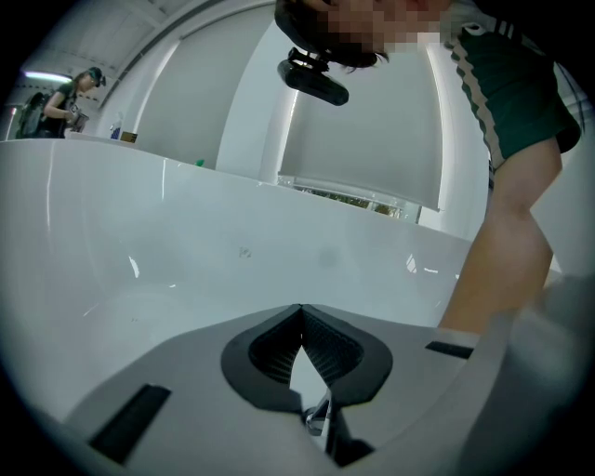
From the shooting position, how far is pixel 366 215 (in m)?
0.313

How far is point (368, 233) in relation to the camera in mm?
313

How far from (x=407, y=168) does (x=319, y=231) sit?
52.0cm

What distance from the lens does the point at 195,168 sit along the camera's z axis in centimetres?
42.9

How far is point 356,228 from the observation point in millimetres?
320

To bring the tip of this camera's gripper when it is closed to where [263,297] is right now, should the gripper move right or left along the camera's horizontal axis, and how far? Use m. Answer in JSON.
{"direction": "left", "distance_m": 0.108}

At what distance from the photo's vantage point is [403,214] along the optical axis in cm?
71.4

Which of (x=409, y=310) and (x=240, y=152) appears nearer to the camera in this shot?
(x=409, y=310)

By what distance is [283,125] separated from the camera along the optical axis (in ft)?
1.558

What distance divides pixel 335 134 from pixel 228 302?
2.455 ft

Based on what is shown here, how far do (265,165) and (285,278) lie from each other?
0.381 meters

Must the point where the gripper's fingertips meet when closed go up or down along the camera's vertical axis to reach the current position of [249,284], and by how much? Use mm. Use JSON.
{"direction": "down", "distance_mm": 78}

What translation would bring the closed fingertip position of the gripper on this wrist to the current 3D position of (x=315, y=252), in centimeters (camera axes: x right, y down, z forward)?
(3.4, -2.0, 23.6)

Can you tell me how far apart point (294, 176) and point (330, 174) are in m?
0.151

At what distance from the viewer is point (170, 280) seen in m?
0.403

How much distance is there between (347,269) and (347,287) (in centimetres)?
4.8

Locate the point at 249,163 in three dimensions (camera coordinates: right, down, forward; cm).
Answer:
(-16.5, -25.6, 42.6)

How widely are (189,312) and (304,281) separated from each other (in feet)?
1.281

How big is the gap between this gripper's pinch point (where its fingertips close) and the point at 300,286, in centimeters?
25.6

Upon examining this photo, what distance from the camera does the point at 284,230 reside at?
362mm

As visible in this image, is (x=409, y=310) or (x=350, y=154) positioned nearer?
(x=409, y=310)

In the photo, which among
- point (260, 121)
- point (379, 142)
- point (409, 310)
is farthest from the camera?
point (379, 142)

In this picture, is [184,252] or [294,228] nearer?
[294,228]

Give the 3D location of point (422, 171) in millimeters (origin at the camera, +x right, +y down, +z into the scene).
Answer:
(546, -298, 463)

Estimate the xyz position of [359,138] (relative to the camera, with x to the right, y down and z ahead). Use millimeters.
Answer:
(253, -421, 484)

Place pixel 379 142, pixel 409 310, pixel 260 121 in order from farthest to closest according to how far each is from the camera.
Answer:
pixel 379 142 → pixel 260 121 → pixel 409 310

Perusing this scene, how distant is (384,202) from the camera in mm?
867
